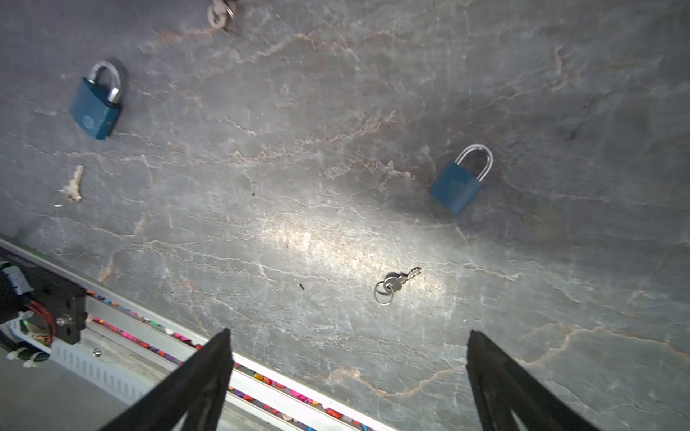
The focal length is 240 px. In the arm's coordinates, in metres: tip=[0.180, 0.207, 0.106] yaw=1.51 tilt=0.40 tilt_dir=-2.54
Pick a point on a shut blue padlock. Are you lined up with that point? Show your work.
Shut blue padlock: pixel (457, 182)
Going straight down, the gripper lands at: (377, 257)
Offset right in the image ≈ 0.052 m
Offset up in the image ≈ 0.055 m
Image right, in the arm's axes = (cos(yaw), sin(yaw)) = (cos(1.51), sin(1.51)) = (0.061, 0.998)
Image up, in the arm's axes = (-sin(yaw), cos(yaw)) = (-0.998, 0.061)
Move = offset right × image right + offset up × image up = 0.052 × (0.061, 0.998) + 0.055 × (-0.998, 0.061) = (-0.052, 0.055) m
Goal = tip + move = (0.180, 0.207) + (-0.052, 0.055) = (0.128, 0.262) m
Distance to move = √((-0.052)² + 0.055²) = 0.076 m
Lined up (within 0.02 m)? 0.076 ≥ 0.02, so no
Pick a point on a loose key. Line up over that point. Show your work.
Loose key: pixel (395, 284)
Going straight down, the gripper lands at: (377, 257)
Offset right in the image ≈ 0.014 m
Offset up in the image ≈ -0.018 m
Image right, in the arm's axes = (cos(yaw), sin(yaw)) = (cos(1.51), sin(1.51)) = (0.061, 0.998)
Image up, in the arm's axes = (-sin(yaw), cos(yaw)) = (-0.998, 0.061)
Move = offset right × image right + offset up × image up = 0.014 × (0.061, 0.998) + (-0.018) × (-0.998, 0.061) = (0.019, 0.013) m
Goal = tip + move = (0.180, 0.207) + (0.019, 0.013) = (0.199, 0.220) m
Distance to move = √(0.019² + 0.013²) = 0.023 m
Lined up before the move (within 0.02 m)? 0.023 ≥ 0.02, so no
